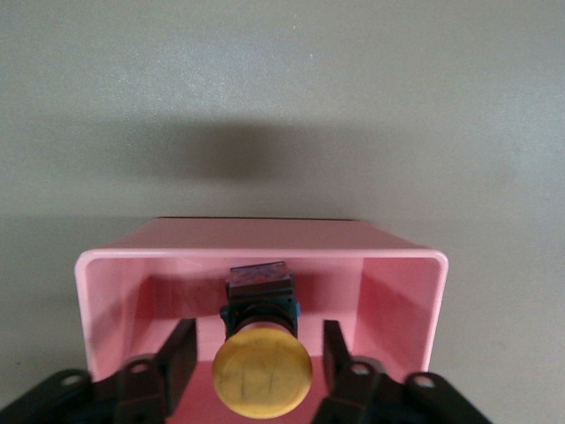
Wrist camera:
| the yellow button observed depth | 0.128 m |
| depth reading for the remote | not in this picture |
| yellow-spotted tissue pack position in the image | not visible |
